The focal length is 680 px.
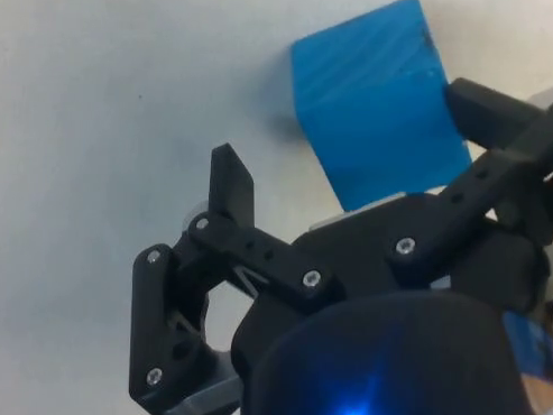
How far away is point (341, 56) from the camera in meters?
0.230

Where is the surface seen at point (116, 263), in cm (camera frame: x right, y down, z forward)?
(-8.1, 2.8, 34.2)

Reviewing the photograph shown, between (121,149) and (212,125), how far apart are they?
42 mm

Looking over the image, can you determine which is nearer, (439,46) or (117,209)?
(439,46)

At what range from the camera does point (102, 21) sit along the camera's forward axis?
256 mm

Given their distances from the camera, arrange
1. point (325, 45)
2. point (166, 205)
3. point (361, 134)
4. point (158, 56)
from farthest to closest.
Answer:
1. point (166, 205)
2. point (158, 56)
3. point (325, 45)
4. point (361, 134)

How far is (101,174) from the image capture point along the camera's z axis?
0.998ft

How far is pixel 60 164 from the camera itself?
11.85 inches

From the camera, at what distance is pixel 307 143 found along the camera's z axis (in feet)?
0.959

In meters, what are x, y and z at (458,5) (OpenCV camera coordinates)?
(0.066, -0.074, 0.251)

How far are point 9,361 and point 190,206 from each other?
166 millimetres

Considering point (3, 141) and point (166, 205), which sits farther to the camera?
point (166, 205)

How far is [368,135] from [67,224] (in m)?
0.171

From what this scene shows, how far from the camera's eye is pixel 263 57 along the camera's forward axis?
0.266 meters

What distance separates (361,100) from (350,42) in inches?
1.42

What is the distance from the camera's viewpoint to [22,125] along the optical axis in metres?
0.287

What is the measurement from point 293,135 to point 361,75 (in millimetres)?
79

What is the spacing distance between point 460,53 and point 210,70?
3.82 inches

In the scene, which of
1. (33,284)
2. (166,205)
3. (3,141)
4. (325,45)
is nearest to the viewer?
(325,45)

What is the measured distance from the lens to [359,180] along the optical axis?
230 mm

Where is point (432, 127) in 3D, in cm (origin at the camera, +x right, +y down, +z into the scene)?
(4.8, -2.5, 21.2)

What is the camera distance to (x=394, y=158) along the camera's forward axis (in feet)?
0.733

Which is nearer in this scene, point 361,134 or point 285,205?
point 361,134
